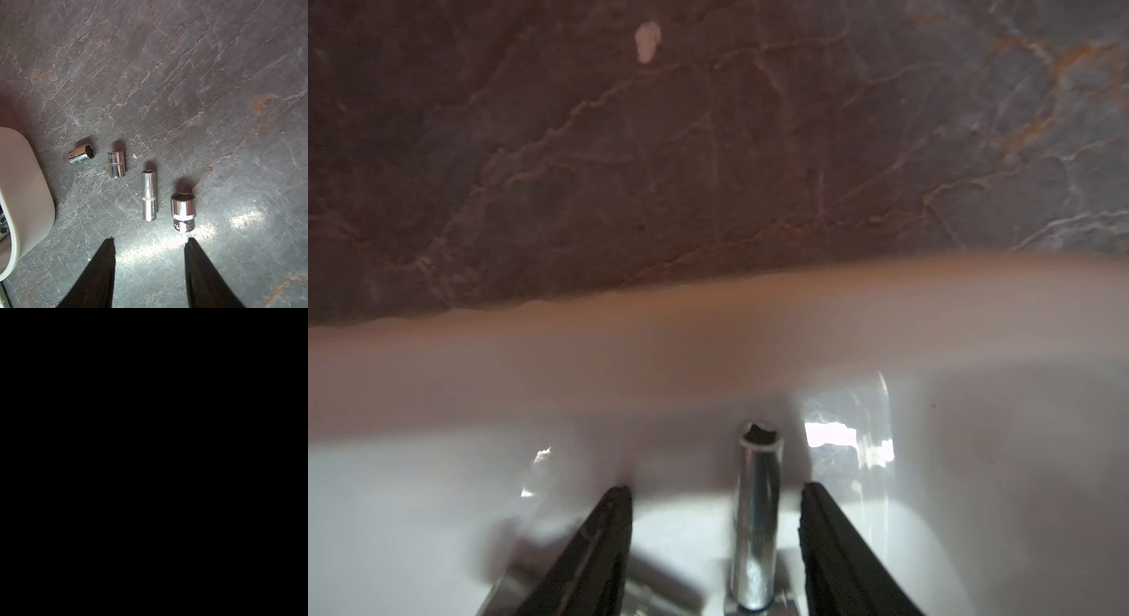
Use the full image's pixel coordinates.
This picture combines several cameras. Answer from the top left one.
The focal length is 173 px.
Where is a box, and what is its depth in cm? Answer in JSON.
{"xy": [23, 170], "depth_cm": 19.5}
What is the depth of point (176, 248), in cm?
18.8
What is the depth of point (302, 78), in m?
0.145
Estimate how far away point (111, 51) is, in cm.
18.7
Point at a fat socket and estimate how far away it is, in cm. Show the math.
Pixel: (182, 212)
Edge pixels: (172, 213), (195, 211)
Size in the image = sqrt((195 - 172)^2 + (213 - 211)^2) = 23 px
Real size: about 2.2 cm
Depth = focal length * real size / size in the image = 173 * 2.2 / 23 = 16.5 cm
